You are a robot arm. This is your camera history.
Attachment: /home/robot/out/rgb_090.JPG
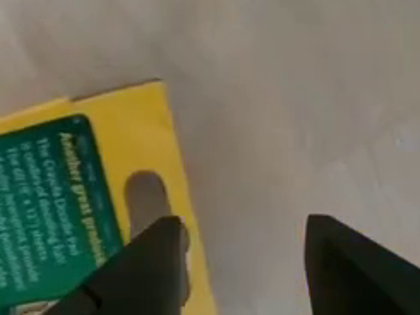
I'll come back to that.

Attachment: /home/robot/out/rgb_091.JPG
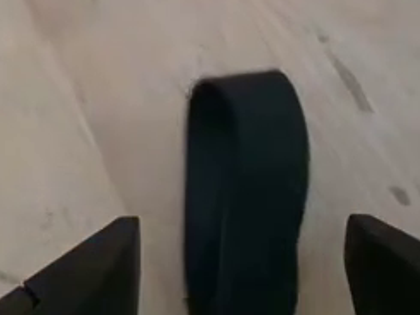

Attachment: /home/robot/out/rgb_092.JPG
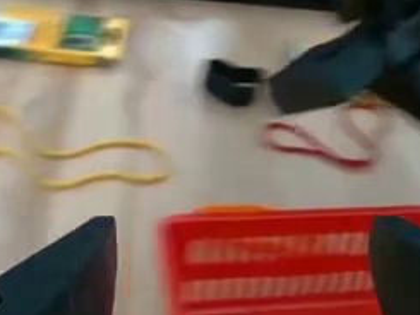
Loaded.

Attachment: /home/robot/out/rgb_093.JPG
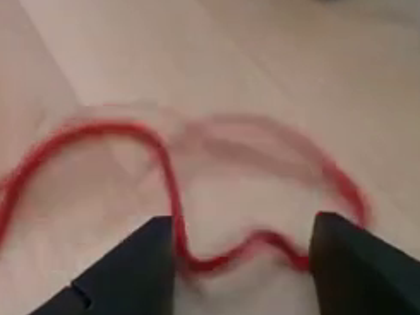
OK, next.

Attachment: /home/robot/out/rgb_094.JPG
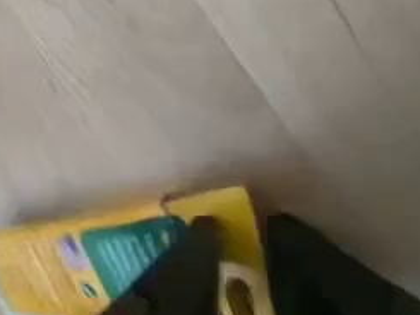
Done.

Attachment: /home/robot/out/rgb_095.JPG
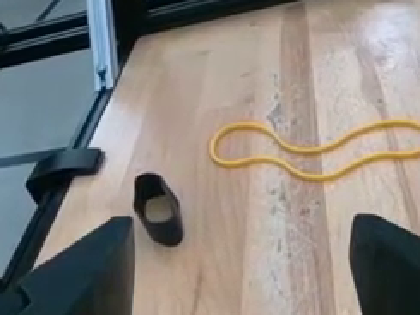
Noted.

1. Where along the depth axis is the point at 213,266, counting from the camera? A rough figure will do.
31 centimetres
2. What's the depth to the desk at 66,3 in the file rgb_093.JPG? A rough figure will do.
15 centimetres
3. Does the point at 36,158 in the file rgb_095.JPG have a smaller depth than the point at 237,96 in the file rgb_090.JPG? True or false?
False
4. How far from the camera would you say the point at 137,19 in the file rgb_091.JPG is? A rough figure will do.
14 centimetres
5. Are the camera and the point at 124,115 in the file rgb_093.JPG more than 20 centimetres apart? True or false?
False
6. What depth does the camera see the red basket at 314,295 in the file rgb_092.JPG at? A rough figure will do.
29 centimetres
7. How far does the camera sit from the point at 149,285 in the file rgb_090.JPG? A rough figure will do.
7 centimetres
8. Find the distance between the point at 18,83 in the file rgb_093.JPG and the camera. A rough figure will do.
13 centimetres
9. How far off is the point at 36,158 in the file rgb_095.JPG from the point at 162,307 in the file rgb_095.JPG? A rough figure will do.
196 centimetres
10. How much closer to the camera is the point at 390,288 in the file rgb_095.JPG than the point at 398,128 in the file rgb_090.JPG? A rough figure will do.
6 centimetres
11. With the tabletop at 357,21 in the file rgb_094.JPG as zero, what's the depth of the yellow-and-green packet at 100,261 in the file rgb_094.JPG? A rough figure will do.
5 centimetres
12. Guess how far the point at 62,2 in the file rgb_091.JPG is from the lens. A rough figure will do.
14 centimetres
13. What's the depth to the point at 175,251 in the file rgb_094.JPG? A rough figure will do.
9 centimetres
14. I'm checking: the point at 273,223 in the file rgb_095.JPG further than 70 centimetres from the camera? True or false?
False
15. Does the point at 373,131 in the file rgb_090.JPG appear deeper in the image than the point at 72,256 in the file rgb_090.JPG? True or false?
True
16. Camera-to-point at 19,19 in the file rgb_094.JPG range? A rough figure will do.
13 centimetres
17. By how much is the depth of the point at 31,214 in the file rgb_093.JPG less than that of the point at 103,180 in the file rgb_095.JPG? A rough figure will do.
30 centimetres
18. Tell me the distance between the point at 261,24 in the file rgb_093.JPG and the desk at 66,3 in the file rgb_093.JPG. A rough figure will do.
5 centimetres
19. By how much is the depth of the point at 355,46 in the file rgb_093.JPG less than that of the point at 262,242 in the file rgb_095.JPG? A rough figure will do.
17 centimetres
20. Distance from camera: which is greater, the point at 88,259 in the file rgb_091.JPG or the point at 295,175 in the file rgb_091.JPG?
The point at 295,175 in the file rgb_091.JPG
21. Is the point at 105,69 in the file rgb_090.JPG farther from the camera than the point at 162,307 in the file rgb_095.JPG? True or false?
False
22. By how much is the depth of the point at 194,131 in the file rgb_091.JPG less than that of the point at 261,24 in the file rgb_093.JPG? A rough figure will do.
2 centimetres
